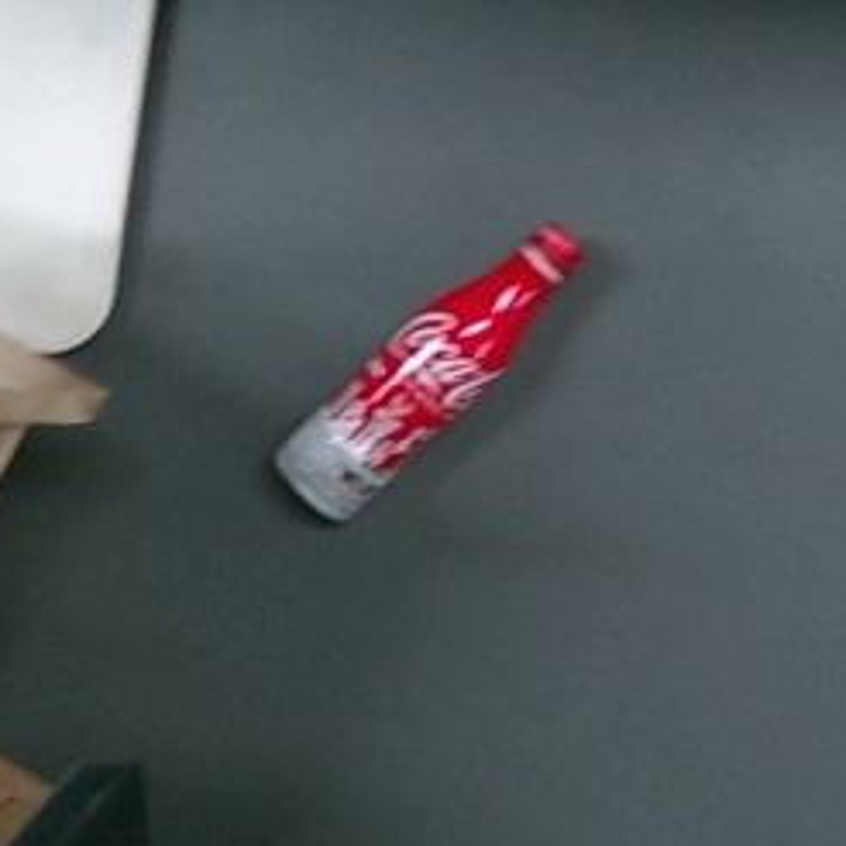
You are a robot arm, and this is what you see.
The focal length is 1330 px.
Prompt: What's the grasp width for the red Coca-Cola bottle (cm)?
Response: 5 centimeters

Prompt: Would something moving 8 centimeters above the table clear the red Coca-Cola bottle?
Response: Yes

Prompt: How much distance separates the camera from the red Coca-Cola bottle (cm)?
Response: 68 centimeters

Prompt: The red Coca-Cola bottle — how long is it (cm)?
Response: 19 centimeters

